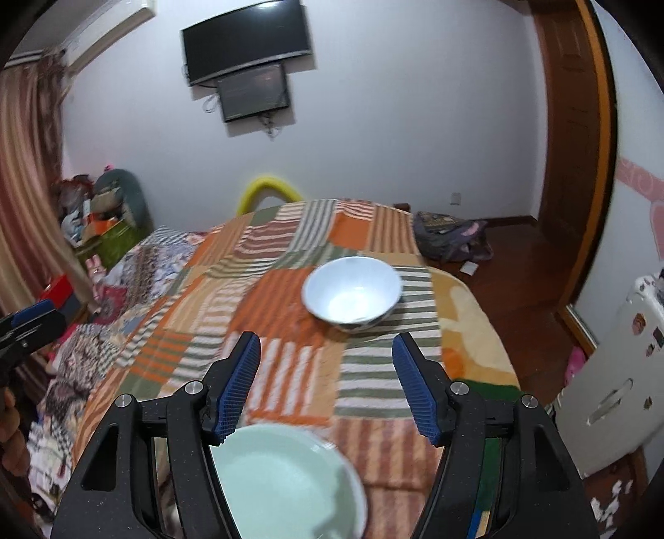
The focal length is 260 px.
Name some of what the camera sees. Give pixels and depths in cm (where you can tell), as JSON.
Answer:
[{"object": "white fridge", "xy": [613, 385]}, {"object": "green plate", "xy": [286, 481], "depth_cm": 20.3}, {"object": "bag", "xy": [448, 240], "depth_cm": 132.6}, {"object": "white bowl", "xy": [353, 292], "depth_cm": 42.2}]

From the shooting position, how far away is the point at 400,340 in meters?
0.105

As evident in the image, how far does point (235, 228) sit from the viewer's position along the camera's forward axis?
84.4 centimetres

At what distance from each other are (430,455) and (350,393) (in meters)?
0.121

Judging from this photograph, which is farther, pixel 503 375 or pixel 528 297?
pixel 528 297

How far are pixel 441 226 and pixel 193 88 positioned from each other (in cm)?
172.7

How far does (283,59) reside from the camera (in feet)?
3.382

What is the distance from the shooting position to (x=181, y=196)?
4.885ft

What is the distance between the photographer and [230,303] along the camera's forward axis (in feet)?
1.525

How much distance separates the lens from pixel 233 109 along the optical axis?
3.771 feet

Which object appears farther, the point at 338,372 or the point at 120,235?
the point at 120,235

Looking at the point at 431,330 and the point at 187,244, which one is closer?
the point at 431,330

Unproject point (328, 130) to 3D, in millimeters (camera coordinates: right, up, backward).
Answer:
(17, 845, -1327)

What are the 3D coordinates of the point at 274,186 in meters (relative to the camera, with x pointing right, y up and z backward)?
(-0.307, 0.548, -1.488)

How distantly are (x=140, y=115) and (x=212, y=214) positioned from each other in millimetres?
926

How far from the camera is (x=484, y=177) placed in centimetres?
148.8

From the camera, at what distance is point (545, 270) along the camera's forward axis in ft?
4.018

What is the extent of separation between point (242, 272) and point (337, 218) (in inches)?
12.15
